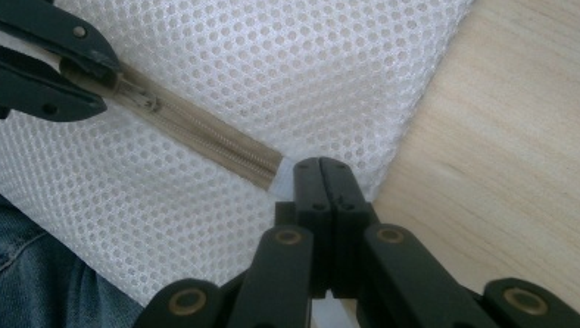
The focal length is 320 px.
<question>Give me the range from the camera to the point at [215, 300]. Answer in a sentence.</question>
<answer>The camera's distance to the point at [215, 300] comes out to 0.051 m.</answer>
<question>Is the point at [542, 274] nearer to the camera than the point at [117, 37], or the other way round? Answer in a sentence.</question>
<answer>Looking at the point at [117, 37] and the point at [542, 274], what sits nearer the lens is the point at [542, 274].</answer>
<question>the zipper located at [206, 137] or the point at [308, 166] nearer to camera
Answer in a sentence.</question>
<answer>The nearer to the camera, of the zipper located at [206, 137] and the point at [308, 166], is the point at [308, 166].</answer>
<question>Looking at this photo, what's the depth of the point at [175, 174]? Answer in a sentence.</question>
<answer>Along the camera's viewing axis, the point at [175, 174] is 0.126 m out.</answer>
<question>Which is farther out, the point at [380, 299] or the point at [480, 271]? Answer in a sentence.</question>
<answer>Measured from the camera, the farther of the point at [380, 299] and the point at [480, 271] is the point at [480, 271].</answer>
<question>Measure the straight-line distance from the zipper located at [206, 137] to the point at [117, 37]. Answer in a sentence.</question>
<answer>The zipper located at [206, 137] and the point at [117, 37] sit about 0.056 m from each other.</answer>
